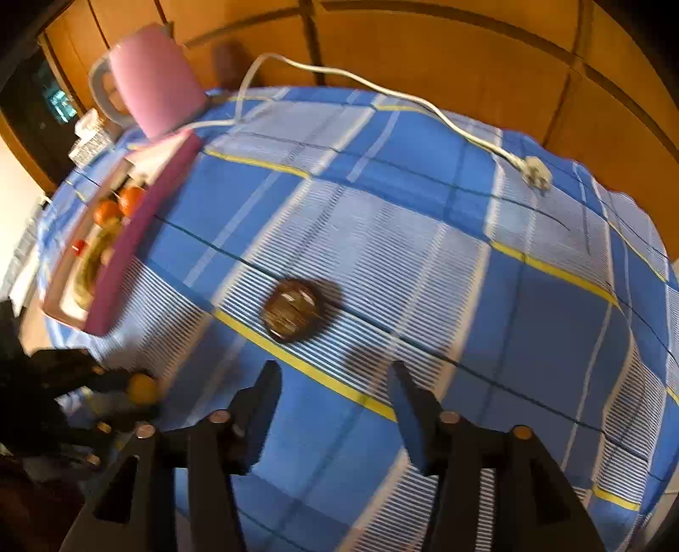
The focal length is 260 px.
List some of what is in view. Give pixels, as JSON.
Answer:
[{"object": "pink kettle", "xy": [155, 79]}]

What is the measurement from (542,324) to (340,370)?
0.524 ft

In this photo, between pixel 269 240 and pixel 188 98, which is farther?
pixel 188 98

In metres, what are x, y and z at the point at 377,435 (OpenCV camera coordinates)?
(0.027, 0.084, 0.141)

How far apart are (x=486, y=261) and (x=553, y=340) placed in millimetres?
86

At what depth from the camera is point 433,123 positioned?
0.24 m

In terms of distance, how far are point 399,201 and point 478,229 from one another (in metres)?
0.07

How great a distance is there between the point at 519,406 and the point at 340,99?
0.41 metres

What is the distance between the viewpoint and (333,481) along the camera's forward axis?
13.0cm

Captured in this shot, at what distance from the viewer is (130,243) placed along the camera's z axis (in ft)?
0.71

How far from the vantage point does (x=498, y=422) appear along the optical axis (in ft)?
0.44

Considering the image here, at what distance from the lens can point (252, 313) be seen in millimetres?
185

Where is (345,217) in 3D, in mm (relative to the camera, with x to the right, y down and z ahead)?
(10, -66, 212)

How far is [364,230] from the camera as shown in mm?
205

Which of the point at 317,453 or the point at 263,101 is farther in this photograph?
the point at 263,101

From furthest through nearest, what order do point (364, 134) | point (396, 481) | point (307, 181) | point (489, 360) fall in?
point (364, 134) → point (307, 181) → point (489, 360) → point (396, 481)

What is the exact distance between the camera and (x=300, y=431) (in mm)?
147

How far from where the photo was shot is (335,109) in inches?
11.41
